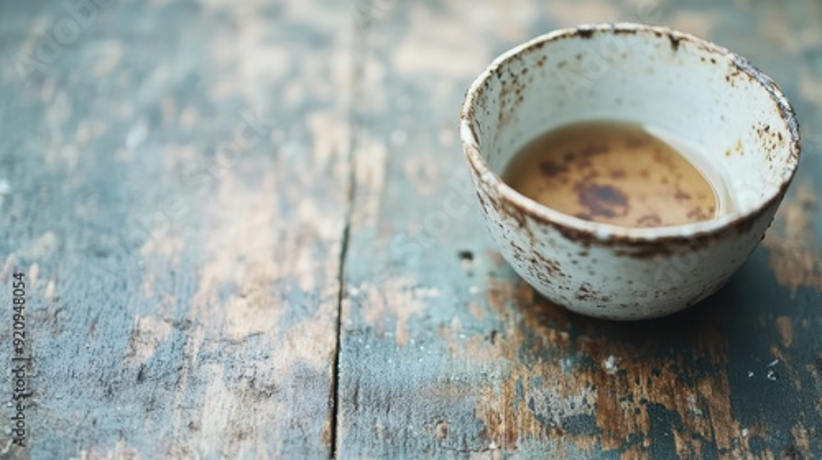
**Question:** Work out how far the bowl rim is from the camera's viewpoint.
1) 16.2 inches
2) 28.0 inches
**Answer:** 1

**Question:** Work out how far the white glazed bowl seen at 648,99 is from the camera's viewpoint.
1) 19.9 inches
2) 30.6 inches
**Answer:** 1

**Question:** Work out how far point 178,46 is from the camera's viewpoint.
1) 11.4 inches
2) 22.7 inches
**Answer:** 2

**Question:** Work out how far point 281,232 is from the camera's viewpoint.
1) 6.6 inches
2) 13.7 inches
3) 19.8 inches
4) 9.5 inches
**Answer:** 3

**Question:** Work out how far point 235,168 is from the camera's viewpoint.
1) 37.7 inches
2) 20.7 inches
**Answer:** 2

